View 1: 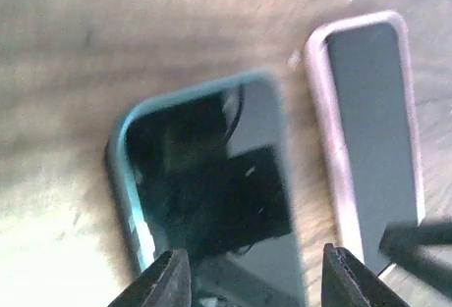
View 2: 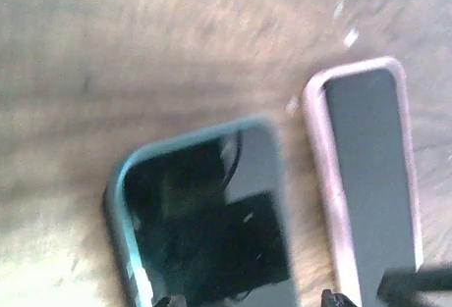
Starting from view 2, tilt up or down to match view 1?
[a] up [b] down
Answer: [b] down
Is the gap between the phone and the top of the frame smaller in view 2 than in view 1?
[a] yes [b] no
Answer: [b] no
